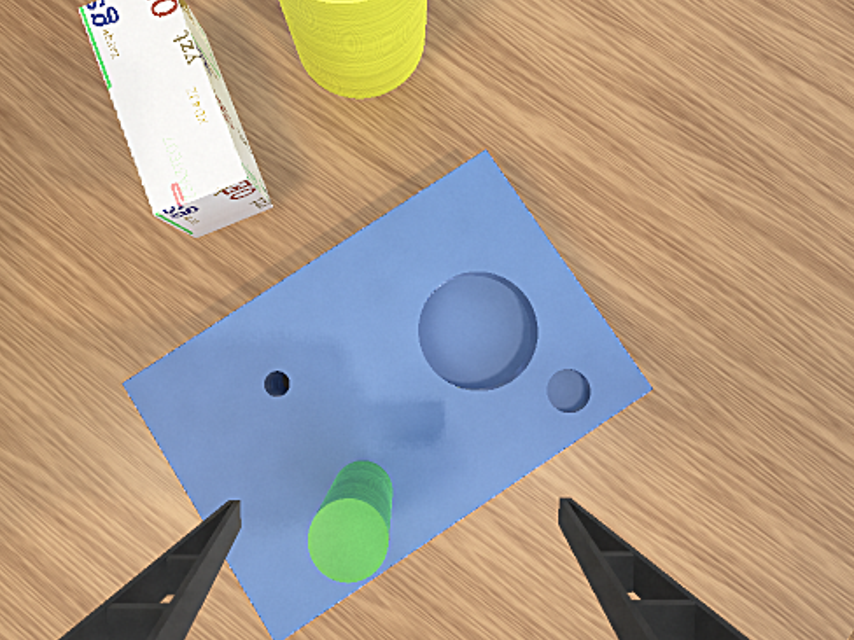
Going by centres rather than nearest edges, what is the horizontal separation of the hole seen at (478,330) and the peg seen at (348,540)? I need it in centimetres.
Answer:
8.5
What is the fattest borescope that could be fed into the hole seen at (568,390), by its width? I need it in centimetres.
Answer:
1.9
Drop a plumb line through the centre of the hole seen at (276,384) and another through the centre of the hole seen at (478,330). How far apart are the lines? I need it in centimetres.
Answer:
9.1
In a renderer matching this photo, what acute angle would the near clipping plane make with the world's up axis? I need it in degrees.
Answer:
86
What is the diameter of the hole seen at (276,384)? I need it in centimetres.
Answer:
1.1
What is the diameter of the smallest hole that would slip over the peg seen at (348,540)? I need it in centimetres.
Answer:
2.6
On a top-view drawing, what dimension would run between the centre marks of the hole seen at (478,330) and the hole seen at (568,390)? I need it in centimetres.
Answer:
4.7
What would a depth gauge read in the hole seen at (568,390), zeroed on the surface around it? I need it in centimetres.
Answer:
0.7
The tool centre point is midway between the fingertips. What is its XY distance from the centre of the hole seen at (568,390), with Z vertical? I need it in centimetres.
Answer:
7.7
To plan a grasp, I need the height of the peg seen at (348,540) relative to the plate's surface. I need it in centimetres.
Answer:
6.5
